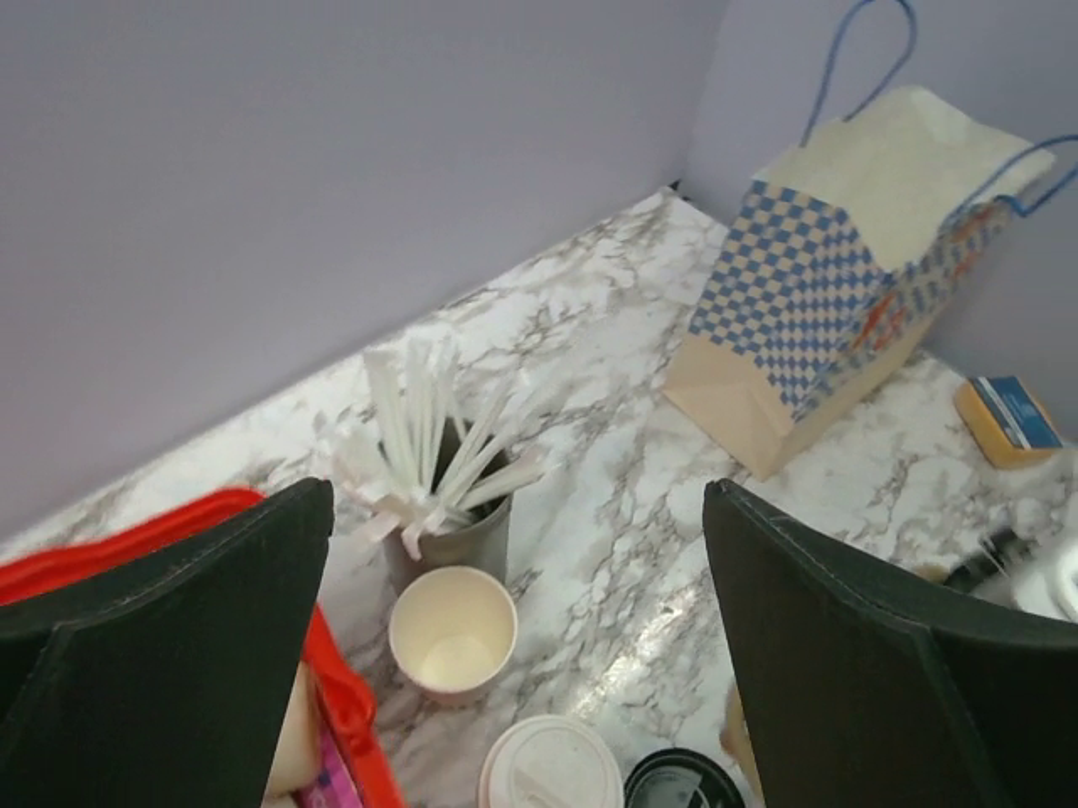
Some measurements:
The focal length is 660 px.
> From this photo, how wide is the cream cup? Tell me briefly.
It measures about 0.095 m.
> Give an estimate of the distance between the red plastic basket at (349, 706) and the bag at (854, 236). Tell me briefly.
Somewhere around 0.463 m.
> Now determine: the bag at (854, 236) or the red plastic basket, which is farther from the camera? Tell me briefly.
It's the bag.
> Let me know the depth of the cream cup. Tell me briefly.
About 0.506 m from the camera.
